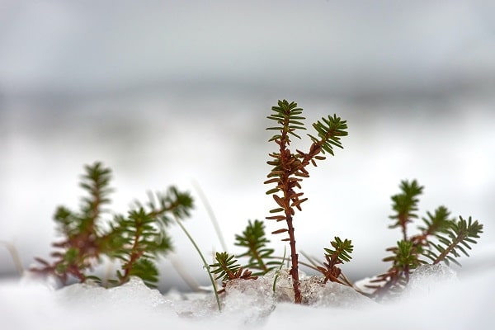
how long the tall central sprig at (296,169) is? Report lengths in cm. Just the number.
6
Okay, and how long is the thin green grass stem at (204,262)? Report lengths in cm. Just the number.
3
